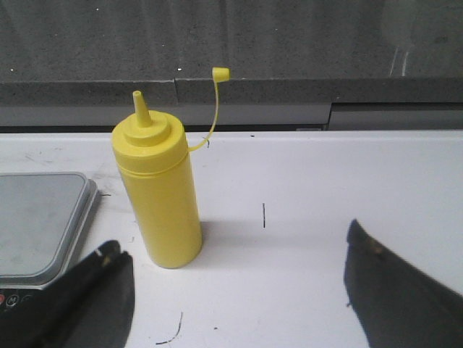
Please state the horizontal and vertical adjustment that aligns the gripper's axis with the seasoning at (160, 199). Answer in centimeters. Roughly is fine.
Left by 6 cm / down by 7 cm

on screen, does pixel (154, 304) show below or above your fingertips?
Below

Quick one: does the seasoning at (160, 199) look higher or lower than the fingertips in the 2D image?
Higher

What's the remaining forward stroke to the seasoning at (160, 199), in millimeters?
182 mm

